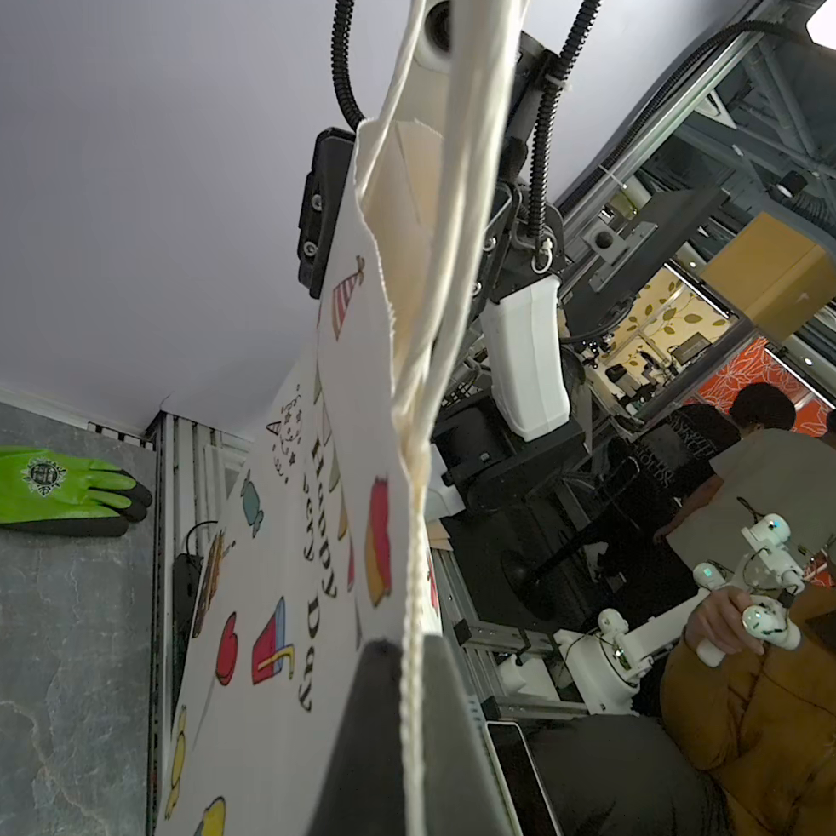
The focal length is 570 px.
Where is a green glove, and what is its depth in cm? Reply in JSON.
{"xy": [20, 488], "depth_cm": 57.7}
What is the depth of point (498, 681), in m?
0.92
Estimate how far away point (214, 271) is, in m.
0.69
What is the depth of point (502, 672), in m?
0.94
